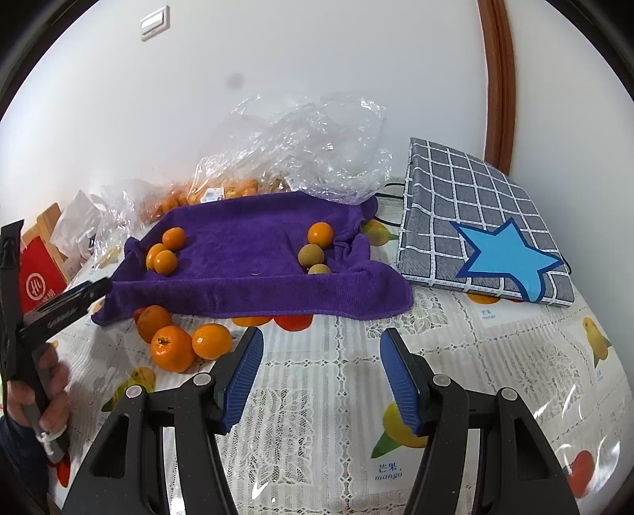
Seen from the camera, the point at (x=149, y=210) lies at a depth of 16.2in.
The point at (x=424, y=298) appears at a camera distance of 8.9in.
Relative to the camera, the point at (x=404, y=144) sits at a depth of 19.2in.
Given the point at (x=445, y=336) and the point at (x=364, y=147), the farther one from the lens is the point at (x=364, y=147).
As far as I can tell, the point at (x=218, y=191) is 17.4in from the camera.
